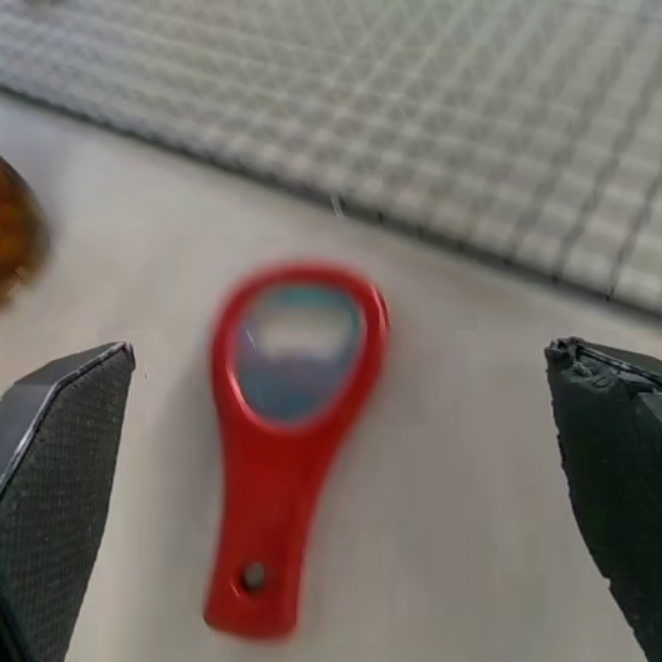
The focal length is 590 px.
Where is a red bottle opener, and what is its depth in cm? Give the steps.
Pixel: (283, 434)
Opposite edges: (207, 623), (326, 265)
Size in pixels = √((326 − 207)² + (623 − 265)²) = 377 px
Actual size ≈ 9.0 cm
Depth = focal length × actual size / size in pixels = 590 × 9.0 / 377 = 14.1 cm
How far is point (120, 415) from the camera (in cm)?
9.8
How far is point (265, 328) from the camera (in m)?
0.15
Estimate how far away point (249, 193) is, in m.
0.18
